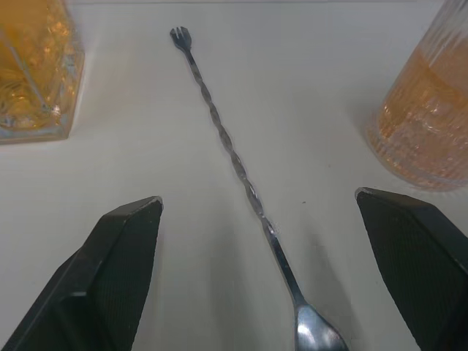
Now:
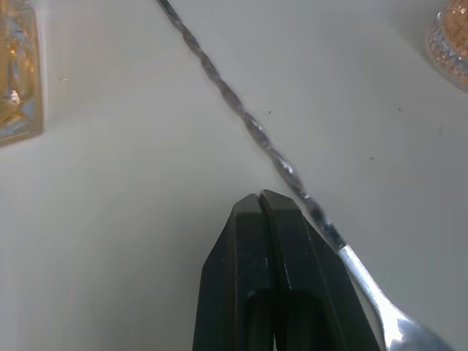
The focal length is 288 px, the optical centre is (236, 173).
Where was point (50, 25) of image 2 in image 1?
[94, 63]
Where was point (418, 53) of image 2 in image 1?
[359, 135]
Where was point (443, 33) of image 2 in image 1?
[376, 124]
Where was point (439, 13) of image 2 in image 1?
[378, 110]
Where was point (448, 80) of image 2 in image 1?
[376, 159]
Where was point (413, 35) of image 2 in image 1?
[359, 122]
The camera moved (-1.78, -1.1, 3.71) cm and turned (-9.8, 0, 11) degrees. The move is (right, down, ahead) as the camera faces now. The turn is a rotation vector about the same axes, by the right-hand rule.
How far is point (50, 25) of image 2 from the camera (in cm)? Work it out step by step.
Match in image 1: (94, 63)
Lens distortion: too large to triangulate
Depth by eye ≈ 15.1 cm
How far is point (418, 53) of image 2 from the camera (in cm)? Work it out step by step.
Match in image 1: (359, 135)
Lens distortion: small
With the camera's turn undone = (359, 135) rotated by (9.8, 0, -11) degrees = (350, 59)
Shift in x = 350 − 418 = -68 px
Pixels from centre = 350 − 236 = 114 px
Depth = (focal length × move right − pixels from centre × move ahead) ÷ shift = (288 × (-1.78) − 114 × 3.71) ÷ (-68) = (-512.64 − 422.94) ÷ (-68) = -935.58 ÷ (-68) = 13.8 cm
